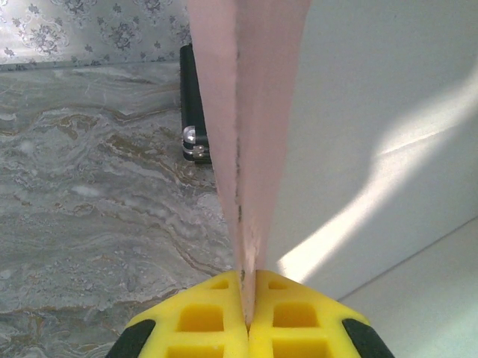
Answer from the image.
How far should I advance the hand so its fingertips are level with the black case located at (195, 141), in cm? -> 27.2 cm
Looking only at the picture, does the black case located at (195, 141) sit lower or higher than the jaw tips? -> higher
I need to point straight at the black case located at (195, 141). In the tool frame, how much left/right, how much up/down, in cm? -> left by 6.2 cm; down by 4.0 cm
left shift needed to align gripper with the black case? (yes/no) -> yes
